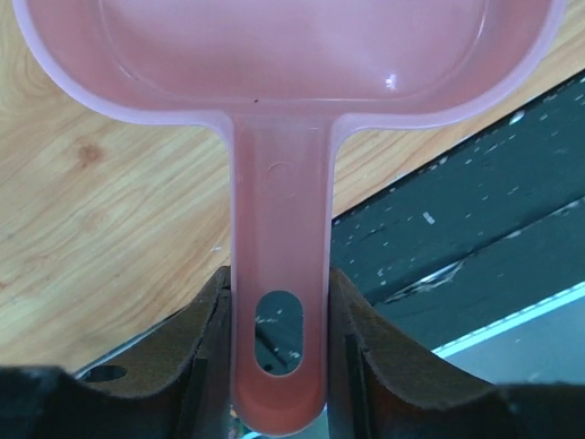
Q1. what is distance of the surface at 424,256 to the camera
Answer in a sentence.
A1. That's 0.30 metres.

Q2. Which object, the surface at 213,291 or the surface at 459,280, has more distance to the camera? Tell me briefly.
A2. The surface at 459,280, I'd say.

Q3. Can you tell how far the surface at 49,1 is from the camera? Answer in a sentence.
A3. It's about 0.12 metres away.

Q4. The surface at 8,191 and the surface at 213,291: distance? Tell me briefly.
A4. Just about 0.24 metres.

Q5. For the log: distance between the surface at 49,1 and the surface at 424,256? Answer in a sentence.
A5. I'd say 0.24 metres.

